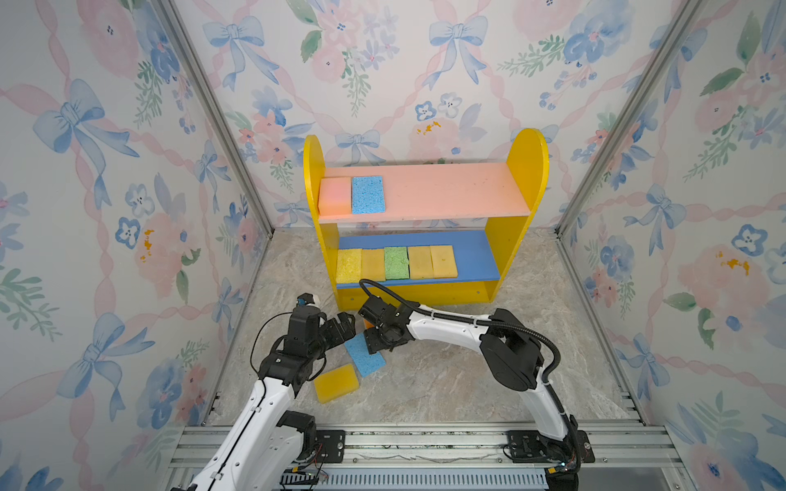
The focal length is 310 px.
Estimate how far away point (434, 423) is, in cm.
80.1
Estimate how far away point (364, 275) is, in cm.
89.6
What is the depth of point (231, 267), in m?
1.010
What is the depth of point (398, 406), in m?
0.819
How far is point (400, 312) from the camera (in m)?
0.687
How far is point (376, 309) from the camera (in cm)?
73.2
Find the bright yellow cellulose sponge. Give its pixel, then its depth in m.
(348, 260), 0.931 m
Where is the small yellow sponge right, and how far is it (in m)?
(443, 262), 0.923 m
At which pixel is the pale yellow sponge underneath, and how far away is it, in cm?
(421, 264), 91.9 cm
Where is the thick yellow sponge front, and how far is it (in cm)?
(329, 385), 83.1 cm
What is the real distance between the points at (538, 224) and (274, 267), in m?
1.055
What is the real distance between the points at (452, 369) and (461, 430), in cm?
15.7
